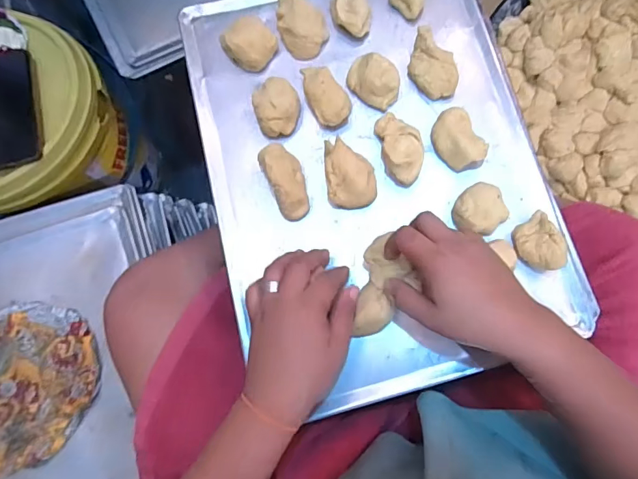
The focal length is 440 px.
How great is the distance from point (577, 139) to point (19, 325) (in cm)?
84.3

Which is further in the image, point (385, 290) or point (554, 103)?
point (554, 103)

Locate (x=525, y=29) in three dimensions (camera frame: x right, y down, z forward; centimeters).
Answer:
(38.0, -38.4, 73.3)

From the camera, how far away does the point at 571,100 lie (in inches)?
27.77

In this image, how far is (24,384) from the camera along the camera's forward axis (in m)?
0.582

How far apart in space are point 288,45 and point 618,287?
0.450 meters

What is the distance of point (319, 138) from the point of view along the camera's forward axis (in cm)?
46.4

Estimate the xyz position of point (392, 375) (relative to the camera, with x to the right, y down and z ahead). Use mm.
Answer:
(72, 126, 405)

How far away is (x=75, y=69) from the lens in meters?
0.638

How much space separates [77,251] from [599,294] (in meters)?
0.644

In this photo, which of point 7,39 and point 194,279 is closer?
point 194,279

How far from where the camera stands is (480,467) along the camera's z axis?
34.5 centimetres

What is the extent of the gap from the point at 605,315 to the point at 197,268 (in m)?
0.467

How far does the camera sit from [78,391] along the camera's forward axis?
57.4 cm

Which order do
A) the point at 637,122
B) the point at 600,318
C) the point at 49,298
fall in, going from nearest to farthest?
the point at 600,318
the point at 49,298
the point at 637,122

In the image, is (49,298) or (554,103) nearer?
(49,298)

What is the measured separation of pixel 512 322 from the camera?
1.012 ft

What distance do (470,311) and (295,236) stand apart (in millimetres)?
196

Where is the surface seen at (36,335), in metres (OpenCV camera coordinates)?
(-0.332, 0.115, 0.596)

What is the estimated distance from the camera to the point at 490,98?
44.4cm

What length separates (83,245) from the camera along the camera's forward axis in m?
0.627

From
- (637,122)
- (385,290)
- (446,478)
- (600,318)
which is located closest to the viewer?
(446,478)

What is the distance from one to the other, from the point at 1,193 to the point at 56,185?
5.7 cm
